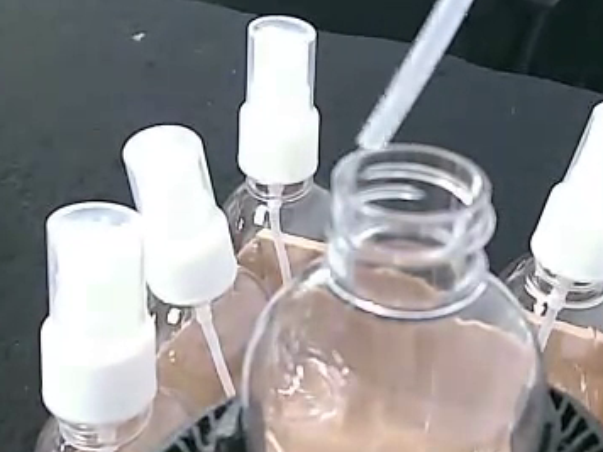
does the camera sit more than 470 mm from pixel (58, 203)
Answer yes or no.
No

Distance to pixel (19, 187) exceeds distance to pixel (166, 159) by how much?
197 mm

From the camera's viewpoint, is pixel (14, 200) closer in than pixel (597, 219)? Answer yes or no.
No

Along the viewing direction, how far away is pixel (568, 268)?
189 mm

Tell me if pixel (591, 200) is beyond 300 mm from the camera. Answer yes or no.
No

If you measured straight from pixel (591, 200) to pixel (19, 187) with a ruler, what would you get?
270 mm

